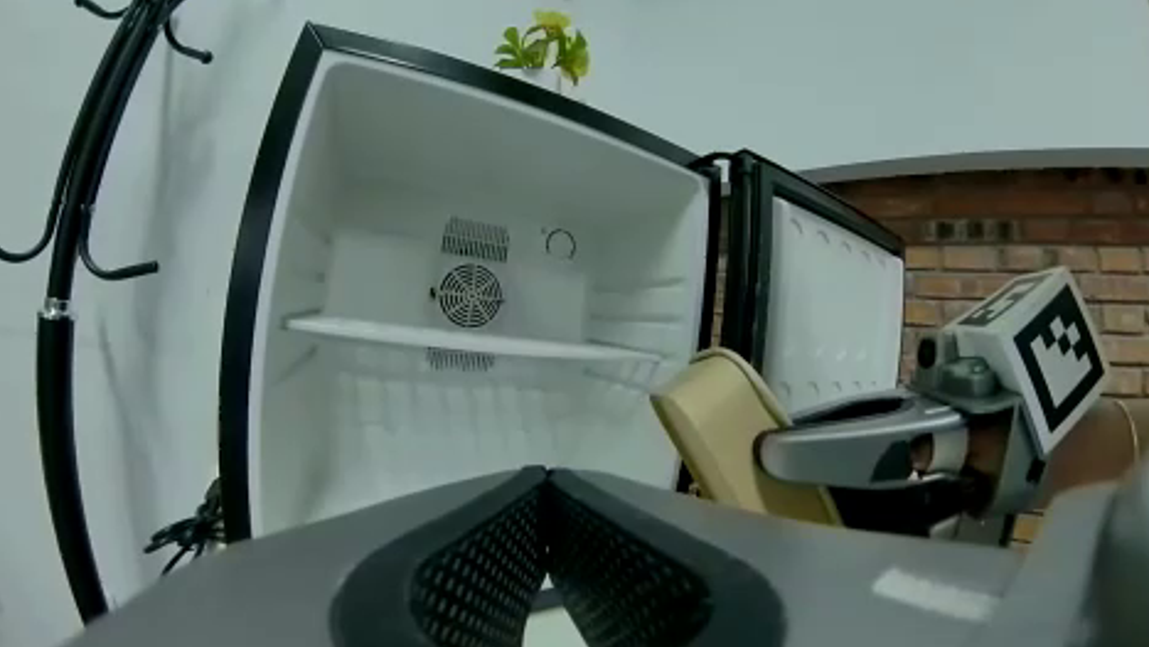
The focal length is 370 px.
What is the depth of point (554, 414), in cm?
51.6
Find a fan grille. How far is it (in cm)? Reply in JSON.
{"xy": [471, 296], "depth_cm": 46.4}
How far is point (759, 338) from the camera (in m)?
0.32
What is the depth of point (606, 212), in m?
0.48
